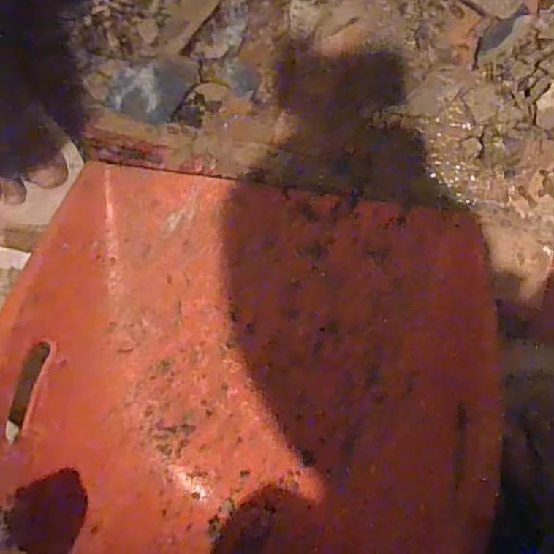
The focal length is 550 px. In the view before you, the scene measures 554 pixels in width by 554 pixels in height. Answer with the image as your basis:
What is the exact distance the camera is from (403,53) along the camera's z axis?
495 millimetres

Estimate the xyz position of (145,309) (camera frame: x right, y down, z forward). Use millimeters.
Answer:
(-123, 29, 573)

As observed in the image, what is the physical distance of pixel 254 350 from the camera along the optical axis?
1.888ft

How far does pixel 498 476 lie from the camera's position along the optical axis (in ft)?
1.73

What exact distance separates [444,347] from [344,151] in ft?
0.71

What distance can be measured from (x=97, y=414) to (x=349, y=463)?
249mm

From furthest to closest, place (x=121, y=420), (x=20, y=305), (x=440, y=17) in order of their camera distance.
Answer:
(x=121, y=420) → (x=20, y=305) → (x=440, y=17)

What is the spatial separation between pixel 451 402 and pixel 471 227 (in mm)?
172

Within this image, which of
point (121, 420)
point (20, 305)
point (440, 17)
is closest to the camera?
point (440, 17)

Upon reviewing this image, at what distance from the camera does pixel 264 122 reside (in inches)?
21.02

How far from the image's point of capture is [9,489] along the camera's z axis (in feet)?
1.75

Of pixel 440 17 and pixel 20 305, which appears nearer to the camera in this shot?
pixel 440 17

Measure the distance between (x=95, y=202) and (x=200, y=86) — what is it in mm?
146

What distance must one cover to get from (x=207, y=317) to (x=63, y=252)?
14.3 centimetres

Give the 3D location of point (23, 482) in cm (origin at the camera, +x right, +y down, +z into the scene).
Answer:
(-21.2, 17.3, 54.0)

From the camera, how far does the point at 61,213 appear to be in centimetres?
54.3

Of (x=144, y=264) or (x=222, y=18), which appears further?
(x=144, y=264)

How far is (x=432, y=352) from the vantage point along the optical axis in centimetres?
52.7

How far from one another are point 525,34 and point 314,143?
22.6 cm

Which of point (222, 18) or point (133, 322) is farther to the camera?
point (133, 322)

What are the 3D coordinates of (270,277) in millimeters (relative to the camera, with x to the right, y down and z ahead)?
(-4, -1, 559)

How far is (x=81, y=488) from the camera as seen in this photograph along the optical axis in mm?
567

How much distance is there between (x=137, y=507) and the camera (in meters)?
0.59
